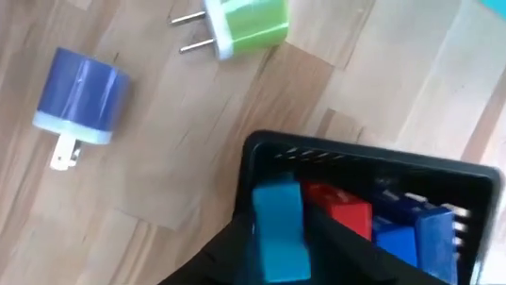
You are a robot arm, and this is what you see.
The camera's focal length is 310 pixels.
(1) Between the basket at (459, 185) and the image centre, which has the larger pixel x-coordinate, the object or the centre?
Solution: the object
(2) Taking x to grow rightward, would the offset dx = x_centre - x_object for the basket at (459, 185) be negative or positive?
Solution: negative
